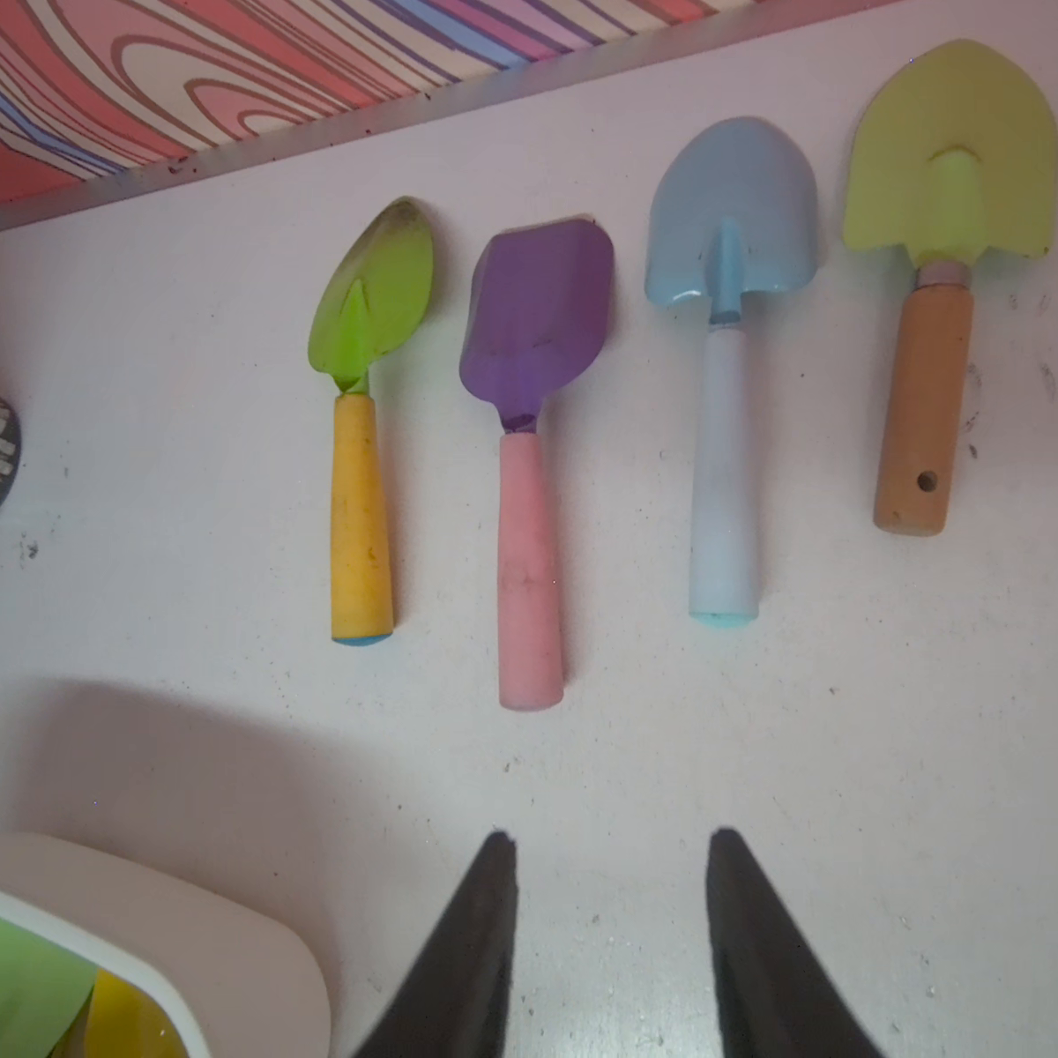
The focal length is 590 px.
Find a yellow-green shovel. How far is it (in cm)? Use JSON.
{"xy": [368, 314], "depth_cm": 27.0}
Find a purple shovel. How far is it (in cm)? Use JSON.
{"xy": [545, 270], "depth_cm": 25.9}
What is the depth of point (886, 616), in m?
0.216
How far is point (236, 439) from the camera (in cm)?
31.5
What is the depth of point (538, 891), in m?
0.235
